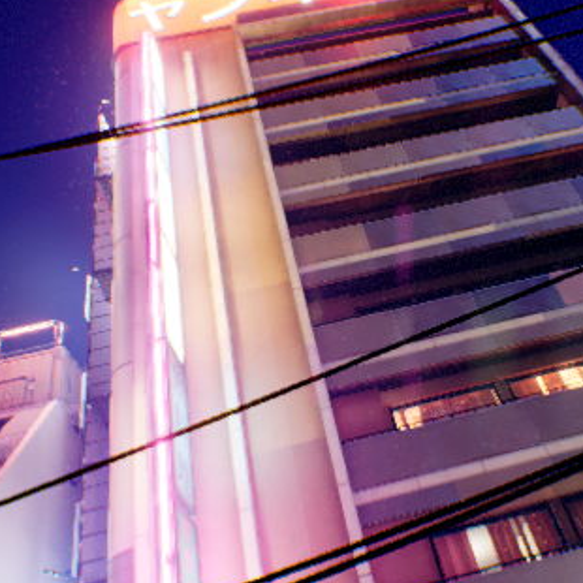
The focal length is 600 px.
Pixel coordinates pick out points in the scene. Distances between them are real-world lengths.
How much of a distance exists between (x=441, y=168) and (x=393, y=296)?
4.22 m

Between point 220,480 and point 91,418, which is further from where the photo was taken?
point 91,418

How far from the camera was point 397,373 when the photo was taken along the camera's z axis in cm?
1331

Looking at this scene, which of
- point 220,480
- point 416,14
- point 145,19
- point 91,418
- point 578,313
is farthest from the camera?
point 145,19

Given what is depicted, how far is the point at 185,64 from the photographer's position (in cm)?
2363

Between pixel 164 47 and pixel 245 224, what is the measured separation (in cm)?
1113

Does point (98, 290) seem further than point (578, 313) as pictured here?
Yes

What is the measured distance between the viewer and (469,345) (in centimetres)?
1344

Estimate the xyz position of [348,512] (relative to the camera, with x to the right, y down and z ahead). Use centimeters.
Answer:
(114, 423, 1128)

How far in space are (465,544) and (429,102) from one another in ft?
45.4

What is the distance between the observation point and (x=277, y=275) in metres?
16.0

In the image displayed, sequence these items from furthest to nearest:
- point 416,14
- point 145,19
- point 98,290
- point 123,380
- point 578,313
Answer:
point 145,19
point 416,14
point 98,290
point 123,380
point 578,313

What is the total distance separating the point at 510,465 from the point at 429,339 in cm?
344

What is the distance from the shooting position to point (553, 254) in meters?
16.5

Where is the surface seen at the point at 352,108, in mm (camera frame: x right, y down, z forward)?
(2128, -6062, 20094)

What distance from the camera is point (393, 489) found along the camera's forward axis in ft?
37.9

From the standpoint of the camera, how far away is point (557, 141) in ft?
57.6

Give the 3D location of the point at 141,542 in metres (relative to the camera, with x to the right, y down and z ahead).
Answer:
(-2.78, 4.77, 11.60)

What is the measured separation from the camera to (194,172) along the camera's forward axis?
63.3 feet

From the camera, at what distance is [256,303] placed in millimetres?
15450

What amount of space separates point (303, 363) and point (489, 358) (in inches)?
184

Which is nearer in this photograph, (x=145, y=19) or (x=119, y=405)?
(x=119, y=405)

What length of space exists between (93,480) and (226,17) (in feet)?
62.1
